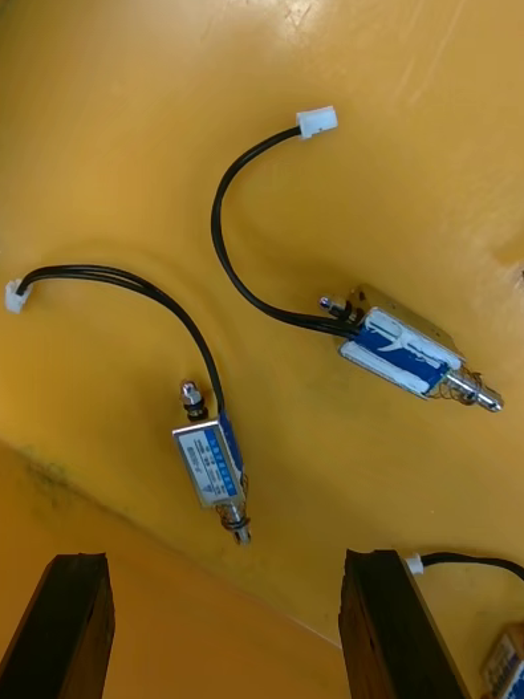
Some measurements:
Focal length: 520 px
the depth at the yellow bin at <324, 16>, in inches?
4.2
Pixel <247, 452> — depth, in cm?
16.5
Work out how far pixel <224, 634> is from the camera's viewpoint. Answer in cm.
17.8
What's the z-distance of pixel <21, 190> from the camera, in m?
0.121
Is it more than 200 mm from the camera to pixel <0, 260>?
No
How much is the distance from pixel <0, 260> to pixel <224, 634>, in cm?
13.9
